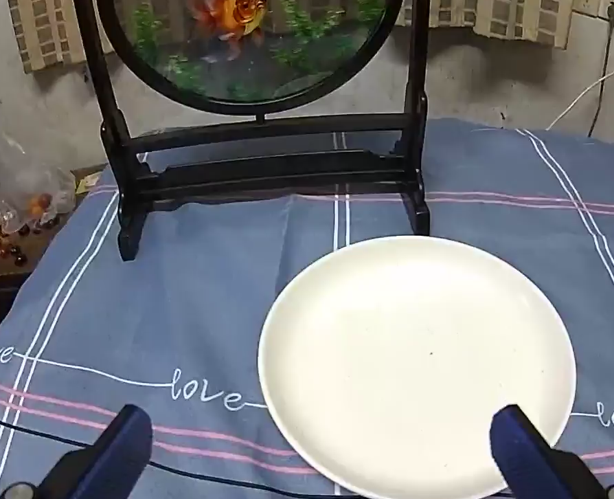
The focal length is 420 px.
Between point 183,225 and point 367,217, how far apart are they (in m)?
0.217

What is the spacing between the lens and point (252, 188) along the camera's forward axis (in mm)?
496

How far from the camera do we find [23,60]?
36.41 inches

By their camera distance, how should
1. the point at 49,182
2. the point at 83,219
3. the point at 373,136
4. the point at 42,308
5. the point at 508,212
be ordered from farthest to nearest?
1. the point at 49,182
2. the point at 373,136
3. the point at 83,219
4. the point at 508,212
5. the point at 42,308

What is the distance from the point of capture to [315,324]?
1.178ft

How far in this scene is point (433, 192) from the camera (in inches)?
19.77

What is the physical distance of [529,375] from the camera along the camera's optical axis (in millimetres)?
301

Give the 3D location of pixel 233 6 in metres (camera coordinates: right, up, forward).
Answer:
(-0.072, 0.238, 0.359)

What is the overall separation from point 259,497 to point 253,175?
0.350 meters

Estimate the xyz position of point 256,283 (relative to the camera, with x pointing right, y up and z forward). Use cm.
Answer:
(-4.8, -3.2, 40.2)

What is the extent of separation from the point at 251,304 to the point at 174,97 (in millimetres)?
234

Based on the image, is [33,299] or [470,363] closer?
[470,363]

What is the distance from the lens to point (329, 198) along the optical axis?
511 mm

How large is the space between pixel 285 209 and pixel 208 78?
0.176 meters

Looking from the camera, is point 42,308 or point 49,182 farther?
point 49,182

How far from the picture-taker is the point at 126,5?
1.134ft

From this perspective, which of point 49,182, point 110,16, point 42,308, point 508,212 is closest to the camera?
point 110,16

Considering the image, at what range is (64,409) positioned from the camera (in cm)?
30.2

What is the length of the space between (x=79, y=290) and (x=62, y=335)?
6.2cm

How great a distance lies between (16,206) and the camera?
35.71 inches

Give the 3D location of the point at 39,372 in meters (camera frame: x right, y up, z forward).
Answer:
(-0.255, -0.110, 0.329)

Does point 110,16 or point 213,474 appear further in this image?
point 110,16

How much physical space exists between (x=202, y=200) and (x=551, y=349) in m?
0.426
